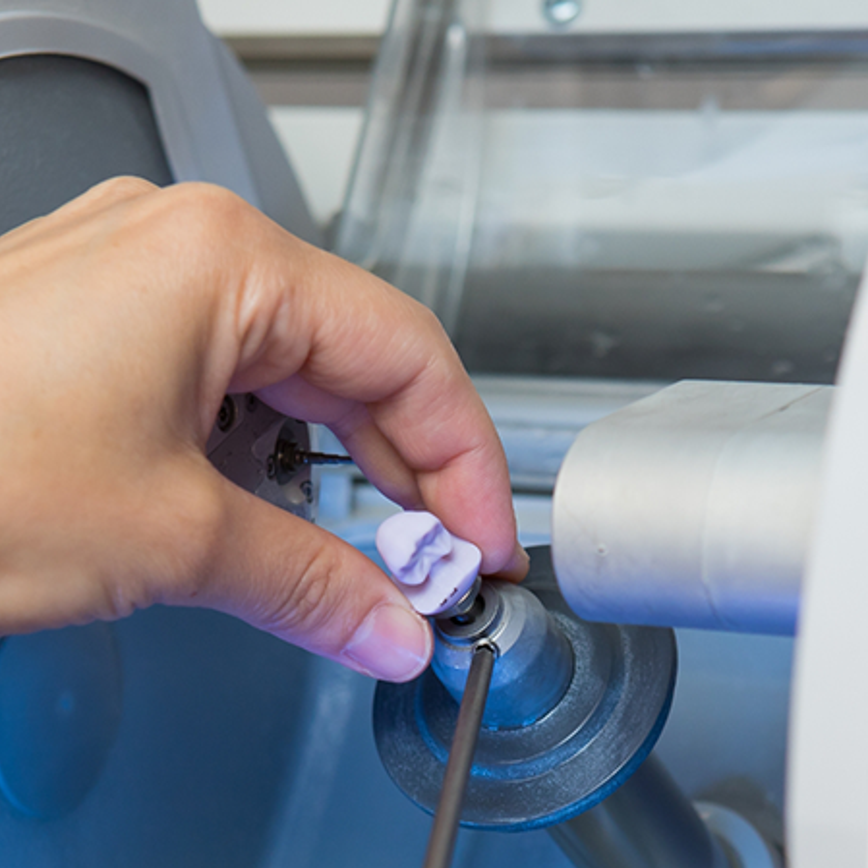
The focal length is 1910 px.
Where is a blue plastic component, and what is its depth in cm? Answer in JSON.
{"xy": [53, 716], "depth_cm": 50.9}
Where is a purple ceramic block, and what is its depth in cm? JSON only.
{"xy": [428, 561], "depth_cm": 40.3}
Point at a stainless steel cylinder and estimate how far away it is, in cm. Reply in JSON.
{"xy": [693, 507], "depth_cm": 36.5}
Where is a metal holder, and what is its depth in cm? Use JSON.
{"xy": [594, 793], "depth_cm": 41.3}
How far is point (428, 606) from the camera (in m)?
0.407
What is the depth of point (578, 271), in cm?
67.0
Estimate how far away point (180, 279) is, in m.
0.389
